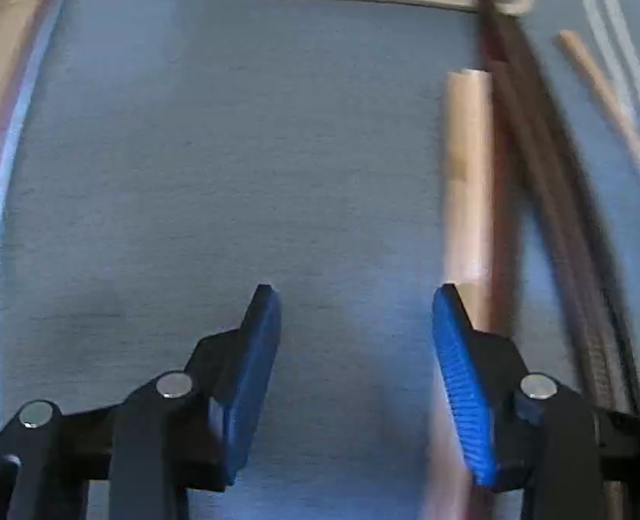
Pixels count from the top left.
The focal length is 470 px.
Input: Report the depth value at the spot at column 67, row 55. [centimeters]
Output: approx. 13.3 cm
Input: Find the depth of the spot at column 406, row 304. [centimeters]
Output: approx. 12.2 cm
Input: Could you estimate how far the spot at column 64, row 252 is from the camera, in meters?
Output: approx. 0.118 m
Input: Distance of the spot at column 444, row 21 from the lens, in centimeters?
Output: approx. 15.2 cm
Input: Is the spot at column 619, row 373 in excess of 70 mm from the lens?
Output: yes
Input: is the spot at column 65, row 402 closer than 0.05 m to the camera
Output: no
